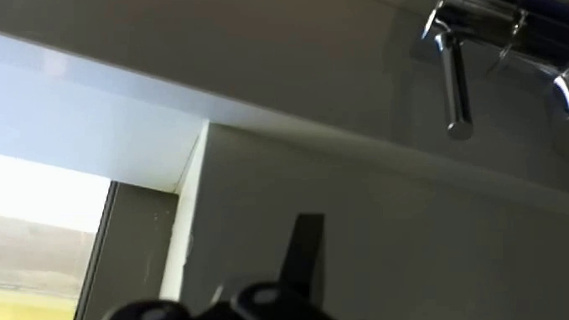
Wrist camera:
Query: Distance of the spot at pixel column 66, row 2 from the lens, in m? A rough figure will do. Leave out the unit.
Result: 0.28
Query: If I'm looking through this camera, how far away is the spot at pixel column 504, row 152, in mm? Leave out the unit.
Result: 330
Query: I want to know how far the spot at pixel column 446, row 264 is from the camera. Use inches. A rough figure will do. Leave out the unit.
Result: 12
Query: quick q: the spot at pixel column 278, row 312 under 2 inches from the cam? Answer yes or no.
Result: no
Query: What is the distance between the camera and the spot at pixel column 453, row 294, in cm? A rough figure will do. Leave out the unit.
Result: 30
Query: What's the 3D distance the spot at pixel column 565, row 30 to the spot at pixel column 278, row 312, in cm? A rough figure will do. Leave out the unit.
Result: 23
